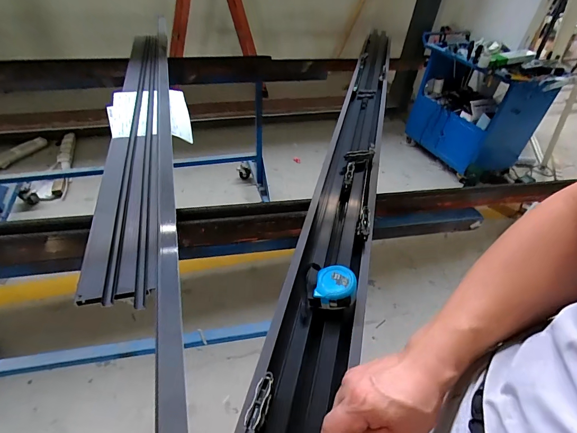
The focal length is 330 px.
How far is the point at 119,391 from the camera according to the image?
1223 millimetres

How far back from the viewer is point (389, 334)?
1.499 metres

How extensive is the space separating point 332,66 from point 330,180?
41.36 inches

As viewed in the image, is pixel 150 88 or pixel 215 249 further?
pixel 150 88

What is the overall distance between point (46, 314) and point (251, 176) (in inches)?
52.91

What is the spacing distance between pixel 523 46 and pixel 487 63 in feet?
1.764

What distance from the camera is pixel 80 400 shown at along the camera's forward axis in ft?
3.972

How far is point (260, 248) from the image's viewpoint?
29.84 inches

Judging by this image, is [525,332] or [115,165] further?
[115,165]

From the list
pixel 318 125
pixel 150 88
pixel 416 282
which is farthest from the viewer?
pixel 318 125

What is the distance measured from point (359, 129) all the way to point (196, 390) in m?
1.148

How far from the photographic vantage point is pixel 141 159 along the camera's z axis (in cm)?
82.9

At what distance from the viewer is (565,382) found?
0.240 m

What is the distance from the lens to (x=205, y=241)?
712 mm

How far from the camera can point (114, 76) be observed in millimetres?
1382

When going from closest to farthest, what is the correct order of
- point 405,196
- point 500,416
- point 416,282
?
point 500,416 < point 405,196 < point 416,282

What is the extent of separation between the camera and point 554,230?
1.104 ft

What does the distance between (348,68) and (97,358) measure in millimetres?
1610

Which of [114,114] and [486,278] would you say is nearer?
[486,278]

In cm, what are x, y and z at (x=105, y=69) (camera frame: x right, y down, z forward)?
(-75.6, -61.0, 135.6)

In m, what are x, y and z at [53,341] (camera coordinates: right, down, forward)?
(-1.028, 0.544, 1.432)

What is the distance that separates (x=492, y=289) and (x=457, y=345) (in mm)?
70

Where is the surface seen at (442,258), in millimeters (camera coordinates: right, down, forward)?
(804, 216, 1708)
